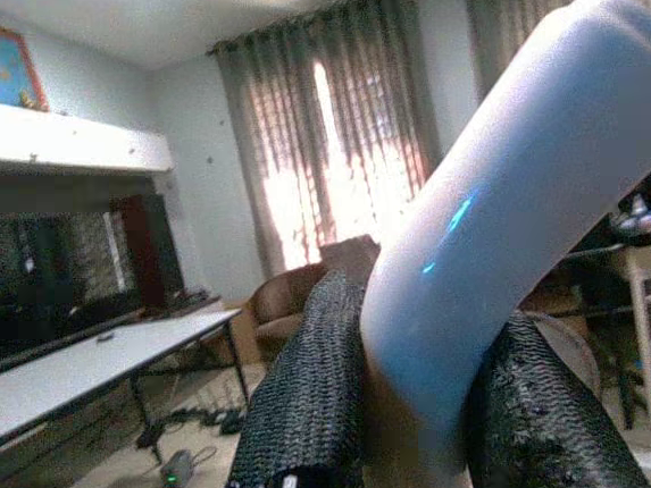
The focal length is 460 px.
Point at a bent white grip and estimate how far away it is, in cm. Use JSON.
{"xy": [604, 90], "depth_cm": 6.0}
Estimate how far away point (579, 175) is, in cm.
6.2
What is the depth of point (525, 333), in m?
0.071
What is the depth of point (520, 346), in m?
0.068
